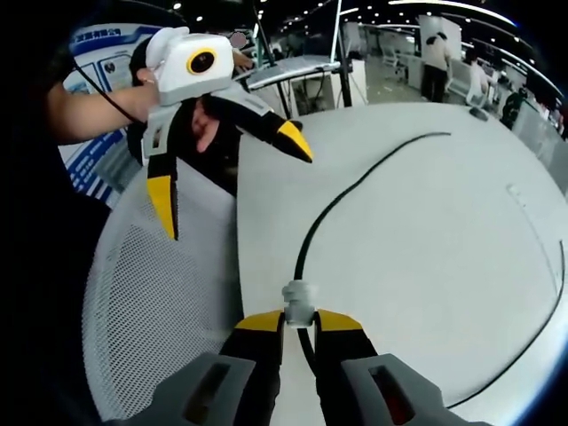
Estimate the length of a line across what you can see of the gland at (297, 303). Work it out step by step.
True size ≈ 1.7 cm
Edge pixels: (286, 305), (313, 302)
Size in pixels = sqrt((313 - 286)^2 + (305 - 302)^2) = 27 px
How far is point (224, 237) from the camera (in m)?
0.297
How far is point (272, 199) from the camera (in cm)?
31.1
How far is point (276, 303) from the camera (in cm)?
20.8
